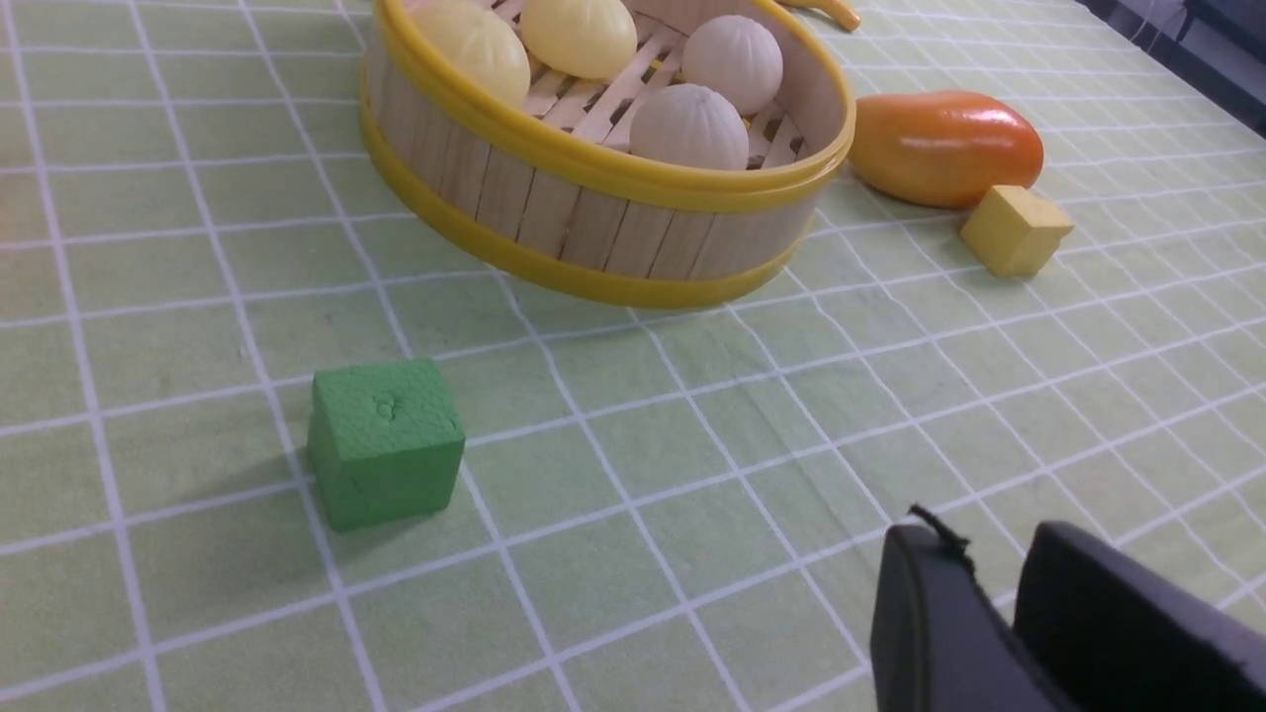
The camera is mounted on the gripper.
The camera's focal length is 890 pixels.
Across, is the green cube @ (384,426) bigger than 30 mm?
Answer: yes
Tell me the distance between the camera and the green cube @ (384,426). In mm, please. Roughly is fine.
Answer: About 248 mm.
